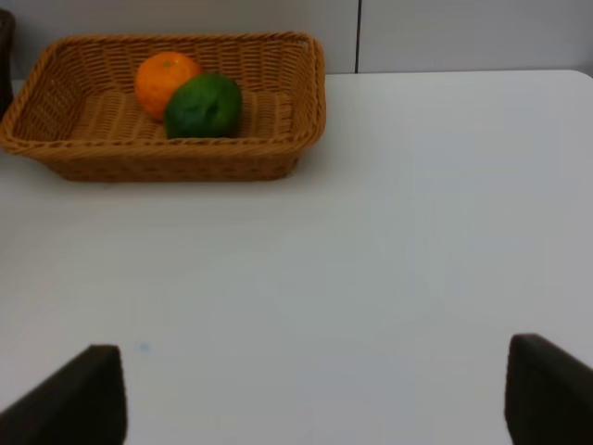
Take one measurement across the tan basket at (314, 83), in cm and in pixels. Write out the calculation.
Actual size ≈ 29.9 cm
Opposite edges: (8, 110), (326, 106)
Size in the image = √((326 - 8)² + (110 - 106)²) = 318 px
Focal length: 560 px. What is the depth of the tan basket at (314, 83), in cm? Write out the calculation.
Distance = focal length × actual size / size in the image = 560 × 29.9 / 318 = 52.7 cm
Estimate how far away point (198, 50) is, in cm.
62.9
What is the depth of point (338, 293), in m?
0.458
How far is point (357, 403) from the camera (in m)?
0.394
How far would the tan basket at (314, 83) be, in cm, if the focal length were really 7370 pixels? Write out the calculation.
Distance = focal length × actual size / size in the image = 7370 × 29.9 / 318 = 693.0 cm
